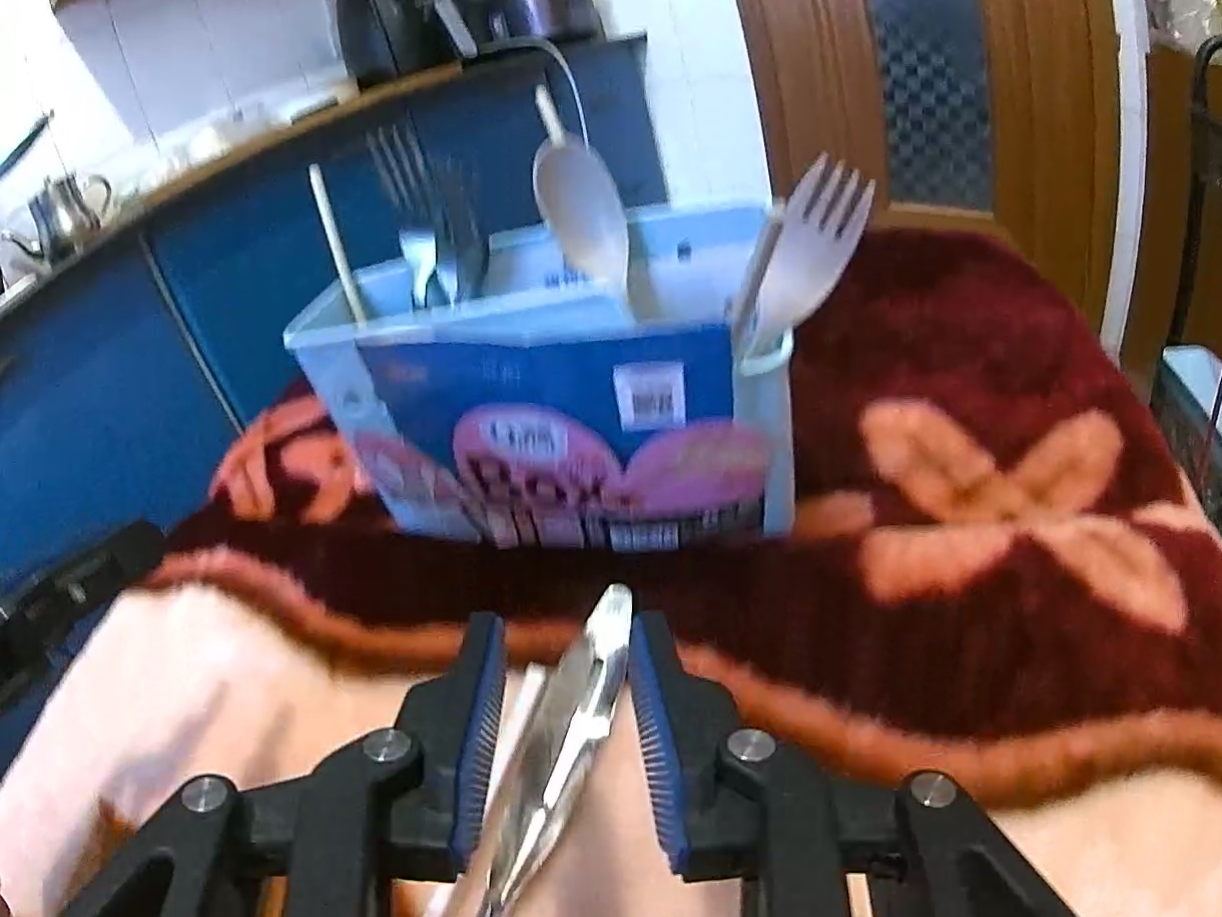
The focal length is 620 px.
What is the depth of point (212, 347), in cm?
67.3
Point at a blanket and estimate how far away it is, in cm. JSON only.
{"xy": [1003, 594], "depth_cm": 17.1}
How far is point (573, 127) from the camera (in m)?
1.126
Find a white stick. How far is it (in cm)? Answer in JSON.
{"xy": [330, 223], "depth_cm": 25.2}
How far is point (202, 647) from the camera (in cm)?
25.5
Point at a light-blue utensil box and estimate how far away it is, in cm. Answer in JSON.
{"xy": [541, 414], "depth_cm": 19.2}
